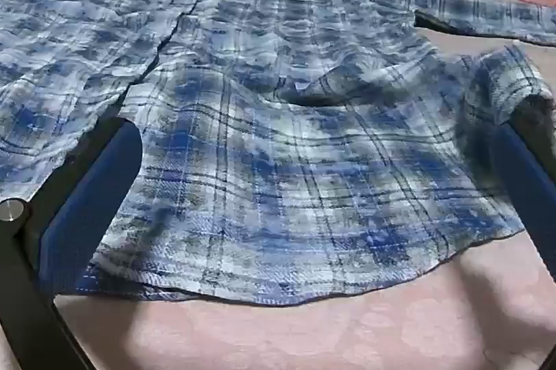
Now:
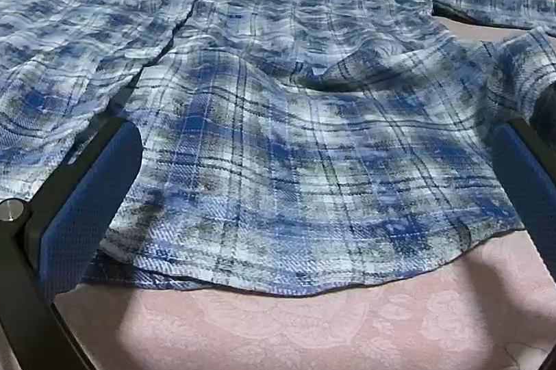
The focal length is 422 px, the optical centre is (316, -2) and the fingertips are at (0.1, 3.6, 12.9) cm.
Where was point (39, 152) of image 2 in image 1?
[31, 170]
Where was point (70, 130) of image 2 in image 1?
[60, 148]
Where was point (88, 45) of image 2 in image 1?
[76, 63]
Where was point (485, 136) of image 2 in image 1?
[465, 147]
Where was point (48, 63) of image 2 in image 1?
[37, 81]
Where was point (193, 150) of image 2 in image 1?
[179, 166]
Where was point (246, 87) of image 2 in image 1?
[230, 104]
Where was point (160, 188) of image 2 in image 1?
[148, 204]
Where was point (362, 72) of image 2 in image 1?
[343, 87]
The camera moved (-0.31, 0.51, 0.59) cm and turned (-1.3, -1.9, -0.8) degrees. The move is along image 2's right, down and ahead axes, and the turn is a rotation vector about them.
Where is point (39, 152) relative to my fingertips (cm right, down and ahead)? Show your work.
In image 1: (31, 170)
Lens distortion: too large to triangulate
Depth: about 14.4 cm
Right of the camera: about -11.9 cm
Down from the camera: about 6.7 cm
From the fingertips = (right, down, depth) - fingertips = (-11.9, 6.7, 14.4) - (0.1, 3.6, 12.9) = (-12.0, 3.1, 1.5) cm
If I closed now, would that point be between the fingertips? no
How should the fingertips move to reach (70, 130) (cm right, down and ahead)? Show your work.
In image 1: (60, 148)
Lens distortion: too large to triangulate
Depth: about 15.7 cm
Right of the camera: about -10.9 cm
Down from the camera: about 5.8 cm
From the fingertips = (right, down, depth) - fingertips = (-10.9, 5.8, 15.7) - (0.1, 3.6, 12.9) = (-11.0, 2.2, 2.8) cm
If I closed now, would that point be between the fingertips? no
